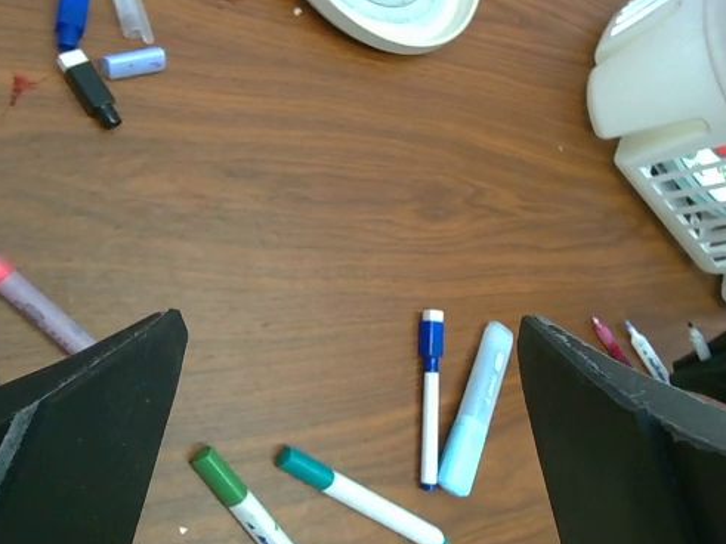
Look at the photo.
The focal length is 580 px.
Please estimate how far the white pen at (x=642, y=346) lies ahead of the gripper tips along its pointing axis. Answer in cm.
18.1 cm

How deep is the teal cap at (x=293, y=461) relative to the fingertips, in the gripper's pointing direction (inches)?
1.2 in

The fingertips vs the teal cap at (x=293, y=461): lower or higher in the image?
higher

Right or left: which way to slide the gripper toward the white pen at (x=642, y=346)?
right

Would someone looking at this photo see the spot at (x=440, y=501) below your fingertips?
yes

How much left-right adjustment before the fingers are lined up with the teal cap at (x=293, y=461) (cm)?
left: 3.8 cm

